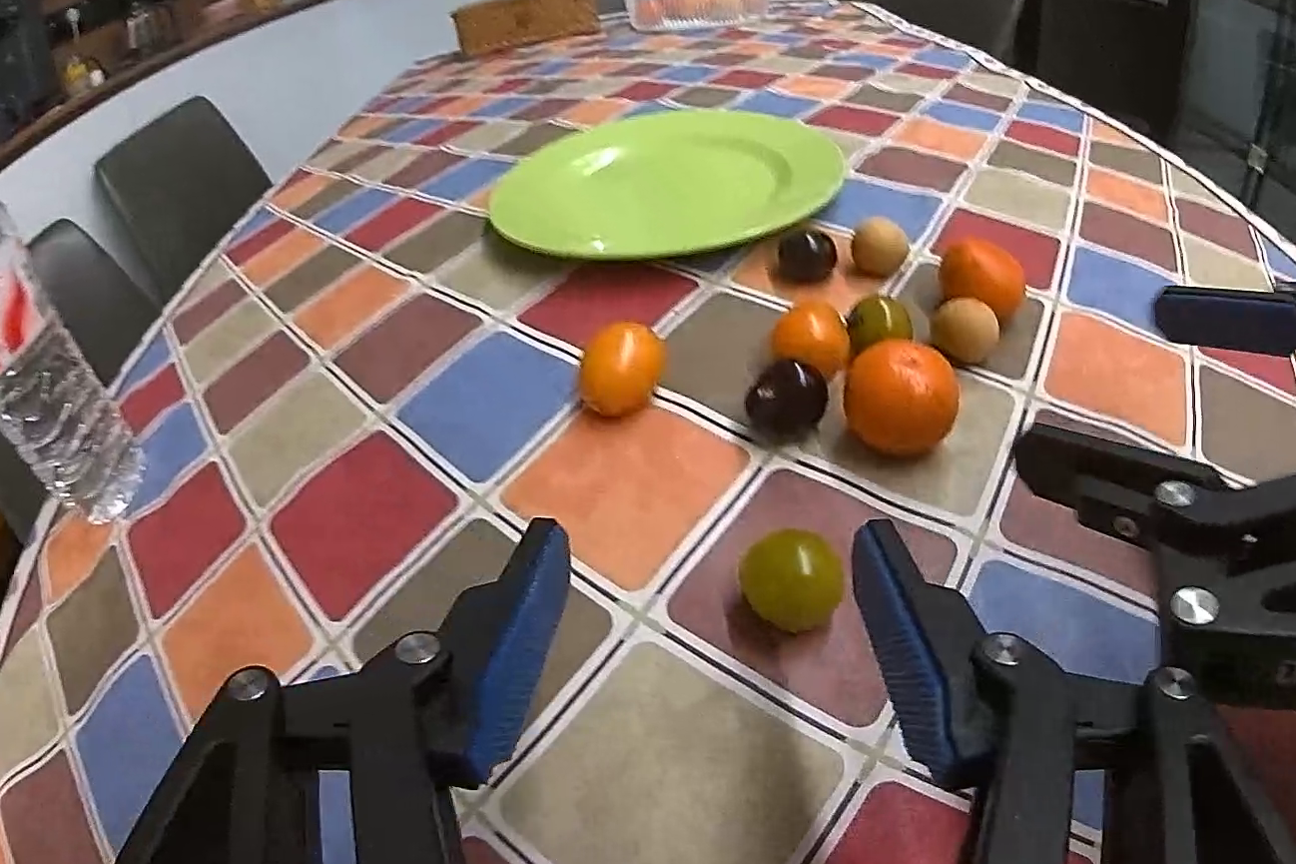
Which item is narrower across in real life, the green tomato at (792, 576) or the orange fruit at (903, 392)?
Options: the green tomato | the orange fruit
the green tomato

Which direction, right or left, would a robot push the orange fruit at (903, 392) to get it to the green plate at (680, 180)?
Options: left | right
left

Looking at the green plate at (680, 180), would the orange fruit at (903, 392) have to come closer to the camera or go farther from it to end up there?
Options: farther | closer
farther

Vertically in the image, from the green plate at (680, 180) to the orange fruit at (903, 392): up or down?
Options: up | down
down

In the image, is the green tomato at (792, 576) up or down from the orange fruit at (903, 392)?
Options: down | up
down

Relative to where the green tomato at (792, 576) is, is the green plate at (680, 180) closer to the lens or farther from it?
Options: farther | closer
farther

